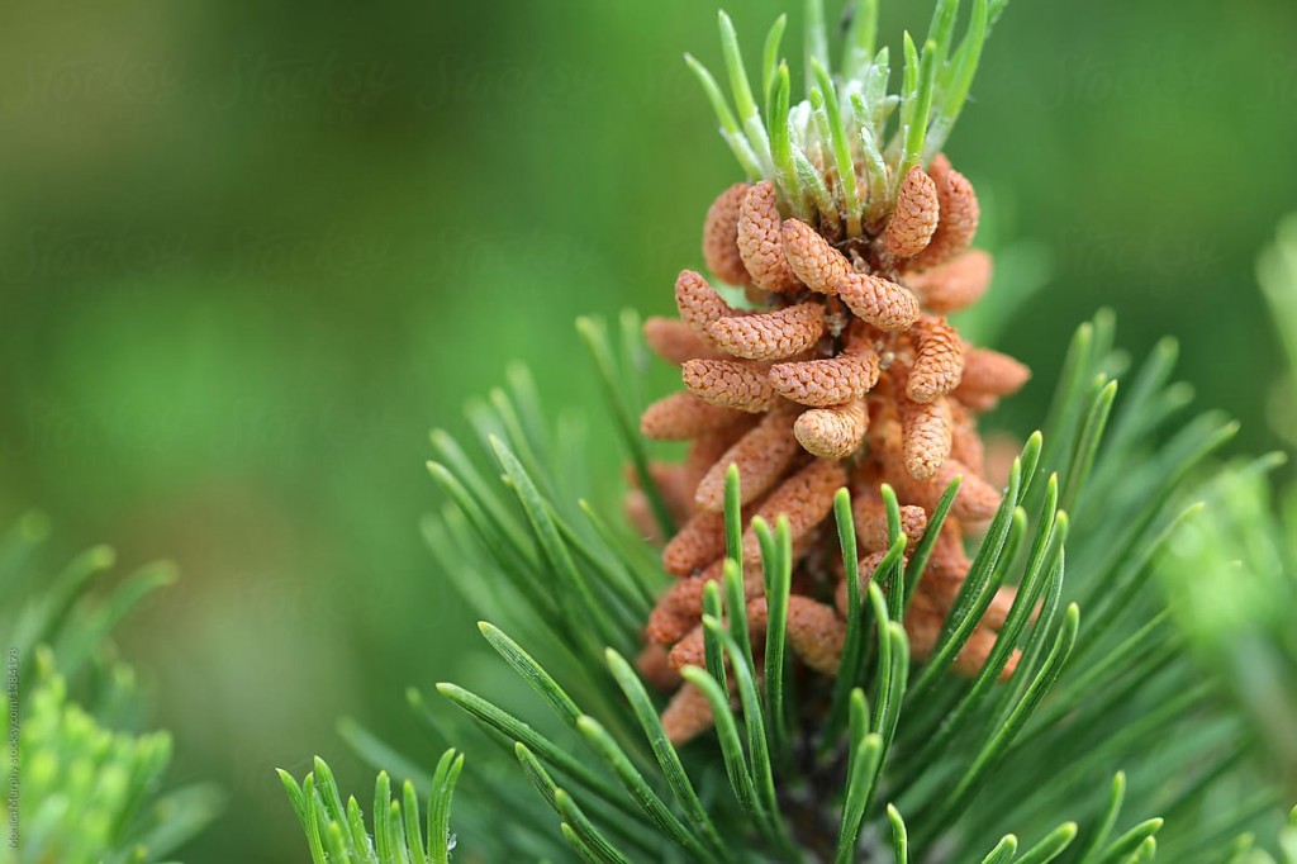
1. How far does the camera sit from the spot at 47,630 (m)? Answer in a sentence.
The camera sees the spot at 47,630 at a depth of 0.182 m.
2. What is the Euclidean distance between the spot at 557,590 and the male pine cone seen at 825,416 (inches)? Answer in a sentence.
The real-world distance between the spot at 557,590 and the male pine cone seen at 825,416 is approximately 1.2 in.
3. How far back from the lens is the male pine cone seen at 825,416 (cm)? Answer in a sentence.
From the viewpoint of this photo, the male pine cone seen at 825,416 is 15.0 cm away.
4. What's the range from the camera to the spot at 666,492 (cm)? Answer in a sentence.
The spot at 666,492 has a depth from the camera of 18.0 cm.
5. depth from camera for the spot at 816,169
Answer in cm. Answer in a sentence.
From where the picture was taken, the spot at 816,169 is about 16.1 cm away.
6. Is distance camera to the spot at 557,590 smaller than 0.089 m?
no
